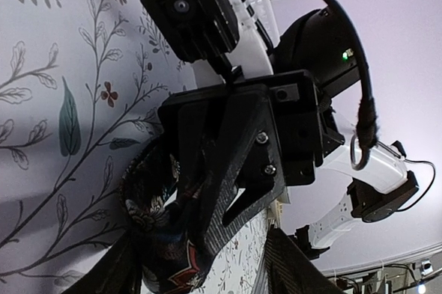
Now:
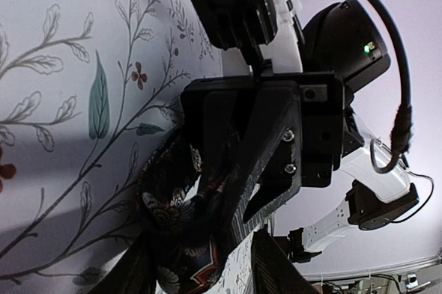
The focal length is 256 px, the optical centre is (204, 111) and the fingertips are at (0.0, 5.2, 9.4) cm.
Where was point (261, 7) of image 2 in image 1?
[219, 17]
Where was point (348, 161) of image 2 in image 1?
[334, 159]
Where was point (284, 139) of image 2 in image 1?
[258, 141]
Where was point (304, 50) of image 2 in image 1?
[283, 55]
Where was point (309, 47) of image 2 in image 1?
[287, 53]
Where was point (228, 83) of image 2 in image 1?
[201, 94]
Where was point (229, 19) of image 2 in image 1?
[191, 33]
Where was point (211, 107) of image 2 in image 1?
[185, 119]
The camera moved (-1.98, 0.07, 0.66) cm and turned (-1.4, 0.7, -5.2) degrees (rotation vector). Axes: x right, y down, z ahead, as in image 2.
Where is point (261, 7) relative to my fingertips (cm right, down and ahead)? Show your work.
In image 1: (219, 17)
Lens distortion: too large to triangulate
Depth by eye ≈ 10.8 cm
Right of the camera ≈ 2.6 cm
Down from the camera ≈ -4.8 cm
Offset = (right, down, depth) - fingertips = (2.6, -4.8, 10.8) - (0.0, 5.2, 9.4) = (2.6, -10.0, 1.4) cm
Would closing now pinch that exact spot? no
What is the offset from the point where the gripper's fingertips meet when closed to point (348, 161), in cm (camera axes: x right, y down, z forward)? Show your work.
In image 1: (334, 159)
Lens distortion: too large to triangulate
Depth by eye ≈ 25.8 cm
Right of the camera ≈ 16.6 cm
Down from the camera ≈ 5.8 cm
Offset = (right, down, depth) - fingertips = (16.6, 5.8, 25.8) - (0.0, 5.2, 9.4) = (16.6, 0.6, 16.4) cm
Would closing now pinch that exact spot? no
